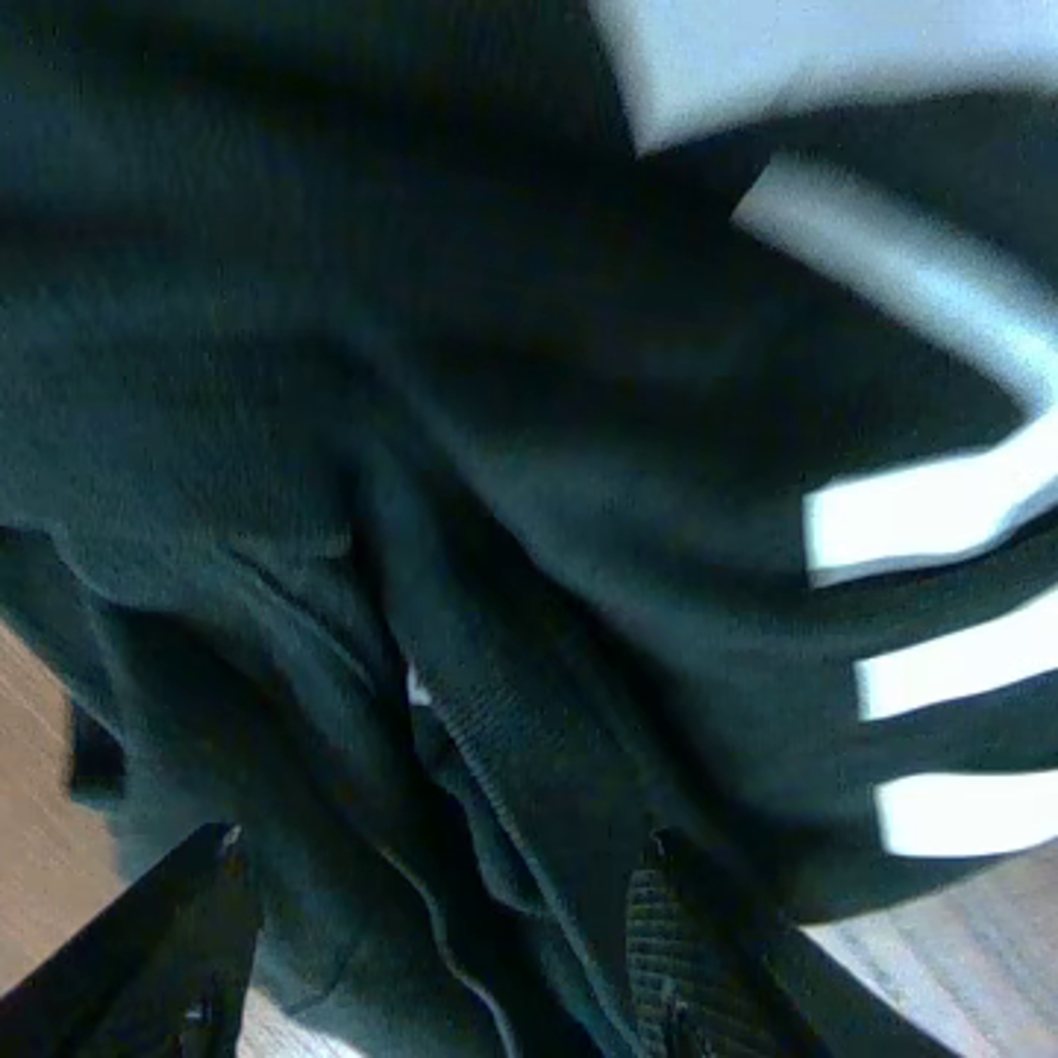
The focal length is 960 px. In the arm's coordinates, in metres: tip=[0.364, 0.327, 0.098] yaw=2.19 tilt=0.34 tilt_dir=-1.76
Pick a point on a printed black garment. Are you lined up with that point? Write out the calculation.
Printed black garment: pixel (536, 621)
Going straight down, the gripper lands at: (495, 751)
Gap right in the picture ~ 0.004 m
Gap up in the picture ~ 0.017 m
Picture right, in the arm's axes = (cos(yaw), sin(yaw)) = (cos(2.19), sin(2.19)) = (-0.580, 0.814)
Picture up, in the arm's axes = (-sin(yaw), cos(yaw)) = (-0.814, -0.580)
Move = gap right * picture right + gap up * picture up = 0.004 * (-0.580, 0.814) + 0.017 * (-0.814, -0.580) = (-0.016, -0.007) m
New position = tip + move = (0.364, 0.327) + (-0.016, -0.007) = (0.348, 0.320) m
Length of the move = sqrt((-0.016)**2 + (-0.007)**2) = 0.017 m
Lined up (within 0.02 m)? 0.017 < 0.02, so yes
